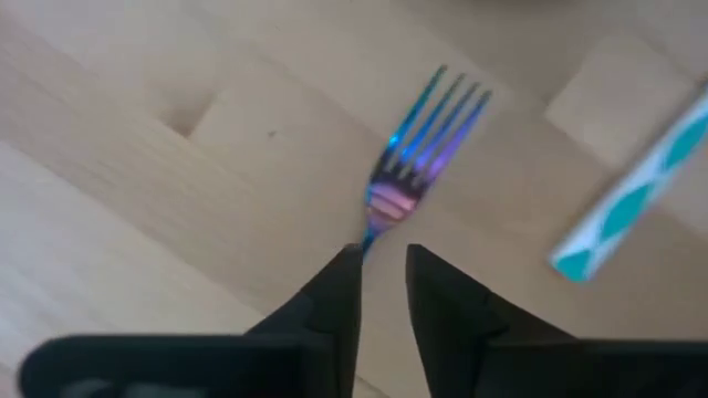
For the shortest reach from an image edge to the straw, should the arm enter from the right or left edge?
right

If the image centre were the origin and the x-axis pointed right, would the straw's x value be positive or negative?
positive

